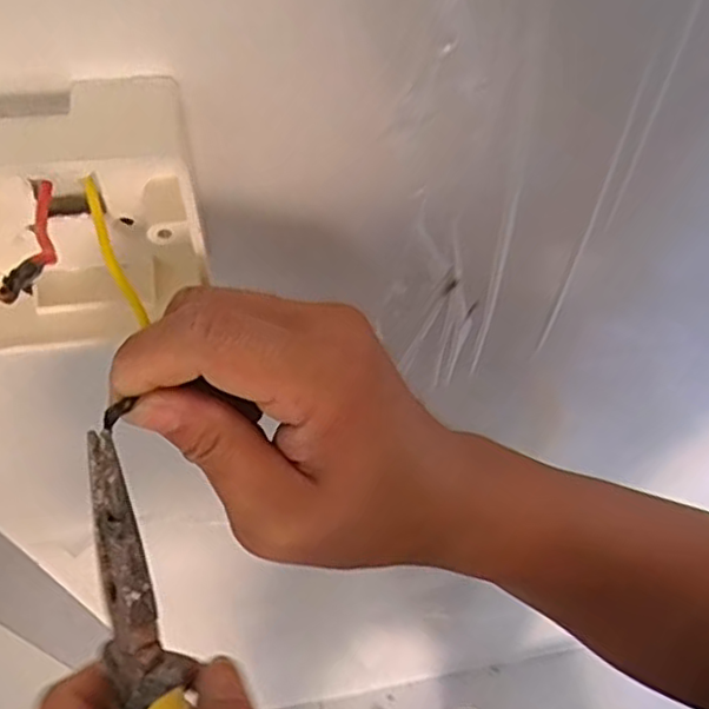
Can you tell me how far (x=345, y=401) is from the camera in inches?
8.88

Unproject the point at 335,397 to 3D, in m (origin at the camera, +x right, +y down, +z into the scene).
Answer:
(-0.006, 0.013, 0.224)

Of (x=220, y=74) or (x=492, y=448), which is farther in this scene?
(x=492, y=448)

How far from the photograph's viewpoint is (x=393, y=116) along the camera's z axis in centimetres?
24.4

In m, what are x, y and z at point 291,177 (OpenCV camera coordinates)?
(-0.022, -0.061, 0.262)

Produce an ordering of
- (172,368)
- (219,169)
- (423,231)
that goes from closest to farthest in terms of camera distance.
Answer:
(172,368), (219,169), (423,231)

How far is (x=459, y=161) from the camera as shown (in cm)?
26.7

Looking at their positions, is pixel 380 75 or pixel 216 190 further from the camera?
pixel 216 190

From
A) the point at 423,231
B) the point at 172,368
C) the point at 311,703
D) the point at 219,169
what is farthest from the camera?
the point at 311,703

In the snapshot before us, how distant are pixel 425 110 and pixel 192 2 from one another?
0.078 metres

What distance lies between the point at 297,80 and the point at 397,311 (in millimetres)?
135

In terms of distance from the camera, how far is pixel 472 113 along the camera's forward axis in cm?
24.8

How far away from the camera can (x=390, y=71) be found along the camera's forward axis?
0.226 metres

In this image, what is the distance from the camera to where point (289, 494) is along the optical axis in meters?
0.238

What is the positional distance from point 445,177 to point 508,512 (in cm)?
12.7

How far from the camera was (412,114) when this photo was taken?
0.803 ft

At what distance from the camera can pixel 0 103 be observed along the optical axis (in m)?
0.220

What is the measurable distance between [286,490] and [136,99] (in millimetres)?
123

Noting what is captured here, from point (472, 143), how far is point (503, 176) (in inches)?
0.95

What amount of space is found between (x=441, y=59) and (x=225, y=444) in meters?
0.134

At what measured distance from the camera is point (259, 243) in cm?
29.2

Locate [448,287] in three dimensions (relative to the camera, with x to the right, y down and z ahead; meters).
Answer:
(0.041, -0.029, 0.330)

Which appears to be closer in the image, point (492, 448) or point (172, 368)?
point (172, 368)
